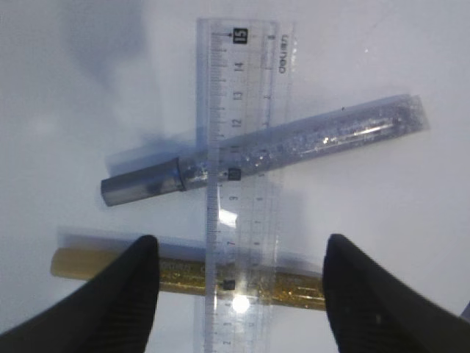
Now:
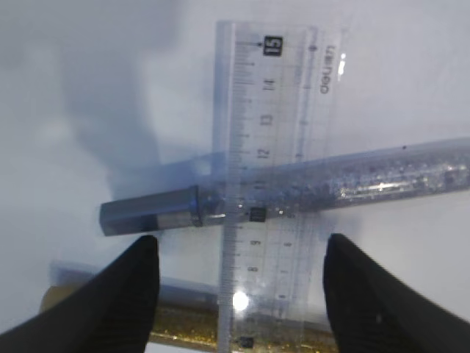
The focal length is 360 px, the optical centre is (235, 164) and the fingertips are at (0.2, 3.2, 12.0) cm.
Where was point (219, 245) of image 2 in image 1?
[204, 201]
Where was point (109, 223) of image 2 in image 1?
[109, 196]
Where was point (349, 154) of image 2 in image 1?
[303, 119]
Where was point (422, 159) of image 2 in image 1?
[354, 117]
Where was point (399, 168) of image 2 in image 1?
[336, 126]
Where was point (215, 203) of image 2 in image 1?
[194, 170]
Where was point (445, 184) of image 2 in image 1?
[373, 135]
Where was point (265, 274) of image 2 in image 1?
[242, 225]
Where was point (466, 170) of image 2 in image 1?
[389, 122]
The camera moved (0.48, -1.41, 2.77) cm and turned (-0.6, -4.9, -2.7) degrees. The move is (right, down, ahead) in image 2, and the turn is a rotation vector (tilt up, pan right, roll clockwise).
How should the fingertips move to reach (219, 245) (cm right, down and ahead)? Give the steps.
Same point in image 1: (204, 201)
Lens distortion: small
Without the rotation = (204, 201) rotated by (0.6, 4.9, 2.7) degrees = (233, 196)
Parallax in y = 196 - 245 = -49 px
Pixels from centre = 196 - 164 = 32 px
Depth = (focal length * move down - pixels from centre * move ahead) / parallax = (360 * (-1.41) - 32 * 2.77) / (-49) = (-507.6 - 88.64) / (-49) = -596.24 / (-49) = 12.2 cm
Right of the camera = (x - centre x) * depth / focal length = (219 - 235) * 12.2 / 360 = -0.5 cm
Down from the camera = (y - centre y) * depth / focal length = (245 - 164) * 12.2 / 360 = 2.7 cm
Offset = (right, down, depth) - fingertips = (-0.5, 2.7, 12.2) - (0.2, 3.2, 12.0) = (-0.7, -0.5, 0.2) cm
Between the fingers? yes
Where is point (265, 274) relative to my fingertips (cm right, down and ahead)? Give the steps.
Same point in image 1: (242, 225)
Lens distortion: small
Without the rotation = (242, 225) rotated by (0.6, 4.9, 2.7) degrees = (270, 222)
Parallax in y = 222 - 274 = -52 px
Pixels from centre = 222 - 164 = 58 px
Depth = (focal length * move down - pixels from centre * move ahead) / parallax = (360 * (-1.41) - 58 * 2.77) / (-52) = (-507.6 - 160.66) / (-52) = -668.26 / (-52) = 12.9 cm
Right of the camera = (x - centre x) * depth / focal length = (265 - 235) * 12.9 / 360 = 1.1 cm
Down from the camera = (y - centre y) * depth / focal length = (274 - 164) * 12.9 / 360 = 3.9 cm
Offset = (right, down, depth) - fingertips = (1.1, 3.9, 12.9) - (0.2, 3.2, 12.0) = (0.9, 0.7, 0.9) cm
Between the fingers? maybe
